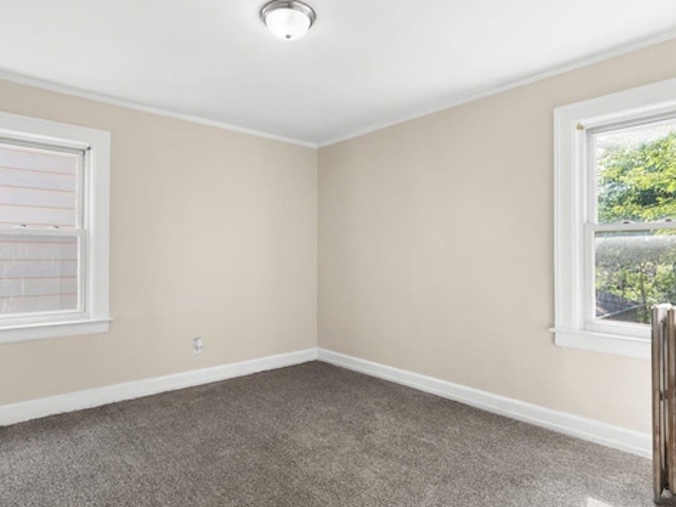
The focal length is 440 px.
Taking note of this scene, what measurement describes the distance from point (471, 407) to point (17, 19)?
3.89 meters

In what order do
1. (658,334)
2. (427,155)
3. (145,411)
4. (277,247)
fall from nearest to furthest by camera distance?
(658,334) → (145,411) → (427,155) → (277,247)

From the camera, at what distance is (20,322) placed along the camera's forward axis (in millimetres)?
3065

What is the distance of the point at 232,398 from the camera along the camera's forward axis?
3566mm

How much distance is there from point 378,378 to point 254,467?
195 centimetres

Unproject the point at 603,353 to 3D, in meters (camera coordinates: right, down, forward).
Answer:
(1.67, 0.63, 2.86)

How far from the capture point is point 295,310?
4768mm

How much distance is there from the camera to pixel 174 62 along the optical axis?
2820 millimetres

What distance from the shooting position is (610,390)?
283cm

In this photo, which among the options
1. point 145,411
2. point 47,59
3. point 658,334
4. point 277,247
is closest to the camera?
point 658,334

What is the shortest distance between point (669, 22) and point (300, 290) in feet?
11.9

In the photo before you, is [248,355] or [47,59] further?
[248,355]

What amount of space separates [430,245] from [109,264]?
2.69 metres

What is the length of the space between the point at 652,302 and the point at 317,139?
3.33 meters

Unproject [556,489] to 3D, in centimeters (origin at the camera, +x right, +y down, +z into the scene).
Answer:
(111, 120, 231)

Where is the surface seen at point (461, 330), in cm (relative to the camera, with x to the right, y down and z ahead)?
(100, 62, 362)

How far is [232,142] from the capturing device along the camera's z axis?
4253mm

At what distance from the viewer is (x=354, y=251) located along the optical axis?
14.9ft

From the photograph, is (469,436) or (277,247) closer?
(469,436)

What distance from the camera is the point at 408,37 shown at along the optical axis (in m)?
2.58

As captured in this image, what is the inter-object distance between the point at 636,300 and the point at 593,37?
63.6 inches

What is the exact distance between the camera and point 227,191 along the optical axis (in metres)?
4.21

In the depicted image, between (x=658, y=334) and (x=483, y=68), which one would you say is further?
(x=483, y=68)
